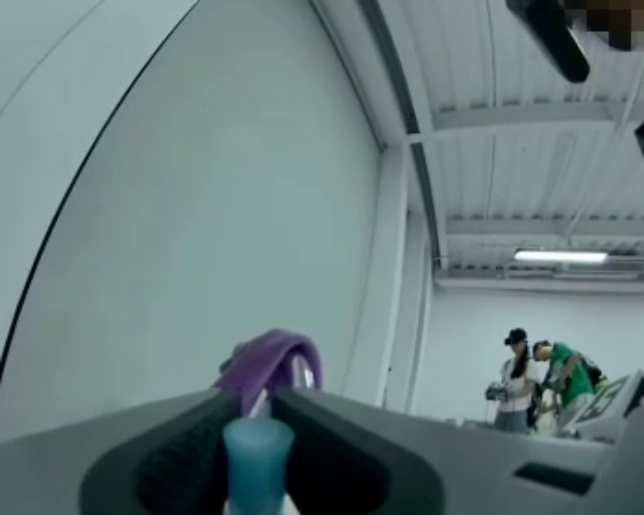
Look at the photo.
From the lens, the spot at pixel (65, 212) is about 303 mm away.
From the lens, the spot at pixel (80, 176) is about 320 mm away.
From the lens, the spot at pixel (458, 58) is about 1527 mm away.
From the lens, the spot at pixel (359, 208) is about 1541 mm away.
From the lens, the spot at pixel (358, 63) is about 1389 mm away.
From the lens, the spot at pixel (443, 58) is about 1544 mm away.
